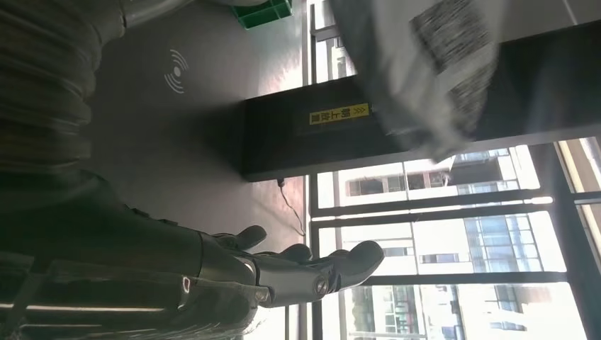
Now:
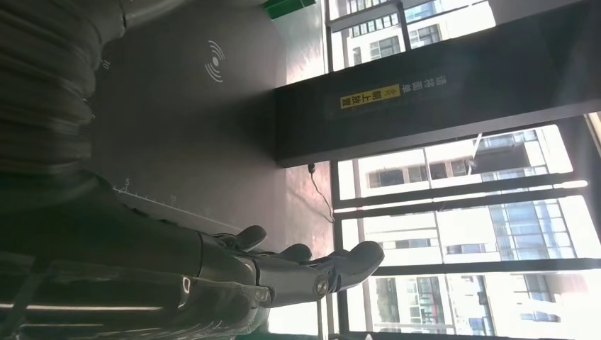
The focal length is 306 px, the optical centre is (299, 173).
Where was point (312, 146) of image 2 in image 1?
[282, 162]
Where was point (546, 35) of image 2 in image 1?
[511, 63]
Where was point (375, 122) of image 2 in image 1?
[344, 141]
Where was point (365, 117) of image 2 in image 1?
[334, 134]
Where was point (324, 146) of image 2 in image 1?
[294, 162]
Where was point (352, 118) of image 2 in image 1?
[321, 135]
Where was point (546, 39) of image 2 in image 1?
[510, 67]
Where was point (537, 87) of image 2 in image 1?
[501, 114]
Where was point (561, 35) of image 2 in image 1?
[524, 64]
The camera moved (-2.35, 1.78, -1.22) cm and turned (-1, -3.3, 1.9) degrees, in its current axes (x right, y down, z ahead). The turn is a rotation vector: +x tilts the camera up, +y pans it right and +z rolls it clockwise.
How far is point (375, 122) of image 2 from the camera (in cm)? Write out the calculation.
Match in image 1: (344, 141)
Lens distortion: small
With the camera's turn undone = (344, 141) rotated by (1, 3.3, -1.9) degrees = (361, 133)
Parallax in x = 361 - 375 = -14 px
Pixels from centre = 361 - 299 = 62 px
Depth = (focal length * move right - pixels from centre * move ahead) / parallax = (306 * (-2.35) - 62 * (-1.22)) / (-14) = (-719.1 - (-75.64)) / (-14) = -643.46 / (-14) = 46.0 cm
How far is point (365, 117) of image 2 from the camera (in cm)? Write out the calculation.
Match in image 1: (334, 134)
Lens distortion: small
With the camera's turn undone = (334, 134) rotated by (1, 3.3, -1.9) degrees = (351, 127)
Parallax in x = 351 - 365 = -14 px
Pixels from centre = 351 - 299 = 52 px
Depth = (focal length * move right - pixels from centre * move ahead) / parallax = (306 * (-2.35) - 52 * (-1.22)) / (-14) = (-719.1 - (-63.44)) / (-14) = -655.66 / (-14) = 46.8 cm
